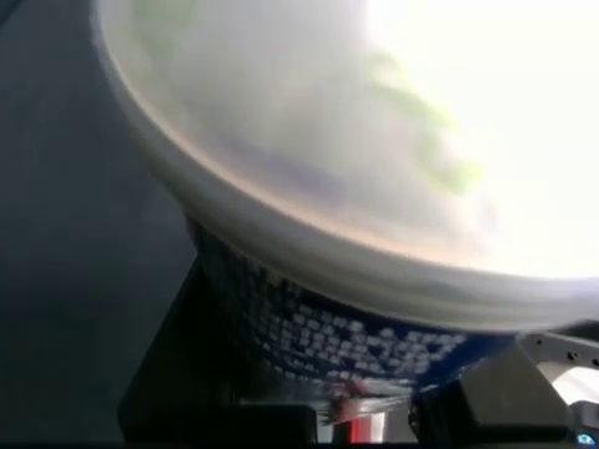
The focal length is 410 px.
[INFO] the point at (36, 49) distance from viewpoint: 30.6 cm.
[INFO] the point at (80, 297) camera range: 22.0 cm.
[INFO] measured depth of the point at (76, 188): 25.2 cm.
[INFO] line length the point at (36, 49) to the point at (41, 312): 21.3 cm.
